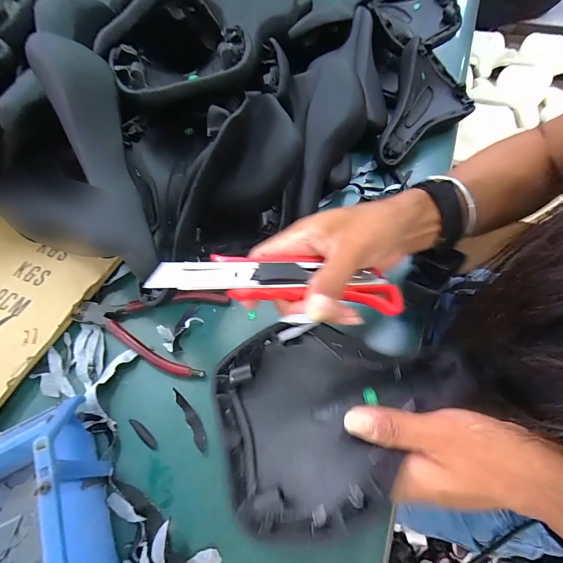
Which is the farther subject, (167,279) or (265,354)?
(265,354)

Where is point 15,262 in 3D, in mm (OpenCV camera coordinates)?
(-289, -20, 329)

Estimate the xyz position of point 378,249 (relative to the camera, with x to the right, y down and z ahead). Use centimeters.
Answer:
(6.5, -2.2, 20.5)

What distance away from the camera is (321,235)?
211 millimetres

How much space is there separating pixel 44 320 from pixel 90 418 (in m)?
0.112

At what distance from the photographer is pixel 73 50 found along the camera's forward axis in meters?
0.232

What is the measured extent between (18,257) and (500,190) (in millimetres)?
487

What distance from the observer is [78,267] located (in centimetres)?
32.7

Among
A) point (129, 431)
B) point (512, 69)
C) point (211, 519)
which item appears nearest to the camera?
point (211, 519)

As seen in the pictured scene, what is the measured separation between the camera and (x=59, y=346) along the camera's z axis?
295 mm

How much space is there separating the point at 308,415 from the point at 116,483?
0.162 meters

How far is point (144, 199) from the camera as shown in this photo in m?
0.283

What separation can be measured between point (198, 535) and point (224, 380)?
11.2 centimetres

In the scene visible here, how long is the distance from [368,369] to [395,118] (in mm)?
346

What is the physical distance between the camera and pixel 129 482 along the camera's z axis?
0.239 meters

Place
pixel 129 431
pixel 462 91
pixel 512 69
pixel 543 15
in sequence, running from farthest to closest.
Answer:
pixel 543 15, pixel 512 69, pixel 462 91, pixel 129 431

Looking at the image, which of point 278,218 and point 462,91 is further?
point 462,91

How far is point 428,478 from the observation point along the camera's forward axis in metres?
0.176

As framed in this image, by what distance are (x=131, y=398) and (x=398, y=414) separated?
0.223m

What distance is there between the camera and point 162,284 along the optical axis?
0.188 m

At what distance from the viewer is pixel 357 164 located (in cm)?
41.6

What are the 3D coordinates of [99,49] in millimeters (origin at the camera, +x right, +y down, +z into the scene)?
(-172, -220, 287)
